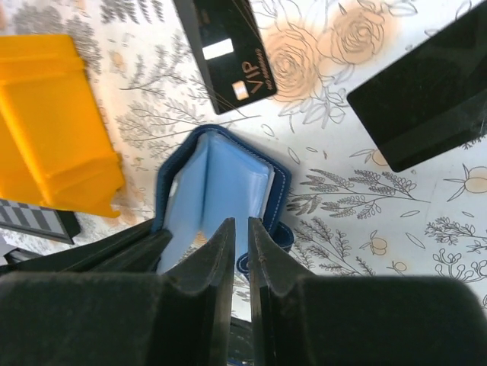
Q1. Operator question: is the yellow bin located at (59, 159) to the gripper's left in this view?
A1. Yes

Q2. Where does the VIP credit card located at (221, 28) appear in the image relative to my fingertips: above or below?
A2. Above

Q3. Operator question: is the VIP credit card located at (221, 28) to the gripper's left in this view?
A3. Yes

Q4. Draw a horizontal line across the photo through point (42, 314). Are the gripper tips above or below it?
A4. Above

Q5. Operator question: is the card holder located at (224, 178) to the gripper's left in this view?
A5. Yes

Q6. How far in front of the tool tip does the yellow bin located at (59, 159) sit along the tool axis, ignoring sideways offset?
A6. 9.7 centimetres

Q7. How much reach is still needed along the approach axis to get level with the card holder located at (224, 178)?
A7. 6.0 centimetres

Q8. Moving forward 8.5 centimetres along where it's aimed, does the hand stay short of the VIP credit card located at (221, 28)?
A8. Yes

